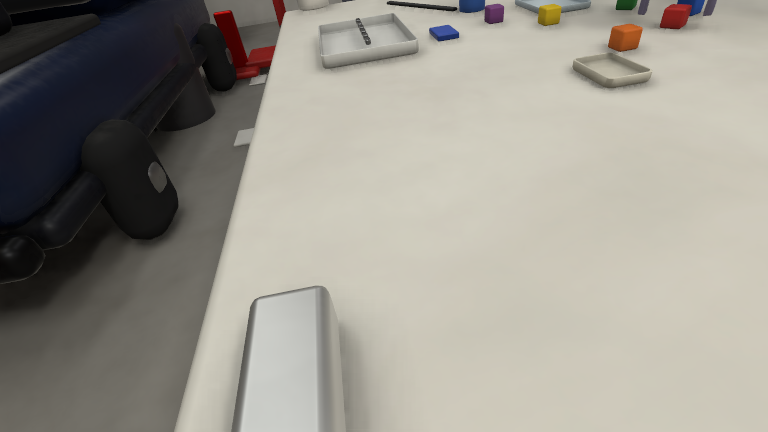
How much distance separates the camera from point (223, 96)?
3258mm

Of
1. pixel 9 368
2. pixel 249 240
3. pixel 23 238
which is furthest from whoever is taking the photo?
pixel 9 368

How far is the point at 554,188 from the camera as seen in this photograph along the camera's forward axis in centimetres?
35.1

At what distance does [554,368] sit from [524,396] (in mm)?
26

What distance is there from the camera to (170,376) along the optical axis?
4.009 ft

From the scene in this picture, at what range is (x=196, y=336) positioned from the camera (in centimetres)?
133.2

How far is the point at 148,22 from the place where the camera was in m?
2.239

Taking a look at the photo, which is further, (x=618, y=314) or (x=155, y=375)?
(x=155, y=375)

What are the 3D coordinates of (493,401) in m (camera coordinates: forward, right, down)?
(0.211, 0.060, 0.101)

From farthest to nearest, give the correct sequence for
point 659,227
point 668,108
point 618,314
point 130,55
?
point 130,55, point 668,108, point 659,227, point 618,314

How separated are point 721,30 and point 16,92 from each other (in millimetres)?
1852

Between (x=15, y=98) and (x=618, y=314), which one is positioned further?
(x=15, y=98)

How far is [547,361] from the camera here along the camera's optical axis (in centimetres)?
22.5

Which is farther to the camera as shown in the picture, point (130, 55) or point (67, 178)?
point (130, 55)

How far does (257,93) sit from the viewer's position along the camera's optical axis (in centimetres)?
321.3

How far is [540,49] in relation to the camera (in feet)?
2.137

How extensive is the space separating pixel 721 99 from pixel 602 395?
0.424 metres

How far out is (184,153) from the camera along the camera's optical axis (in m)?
2.482

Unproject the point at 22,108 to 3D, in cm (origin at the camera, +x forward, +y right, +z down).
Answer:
(124.7, -116.3, -34.6)

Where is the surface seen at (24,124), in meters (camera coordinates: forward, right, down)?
(1.231, -1.142, -0.291)

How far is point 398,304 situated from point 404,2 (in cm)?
102.8

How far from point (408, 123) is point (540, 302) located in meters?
0.302

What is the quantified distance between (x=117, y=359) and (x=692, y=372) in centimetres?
156.8
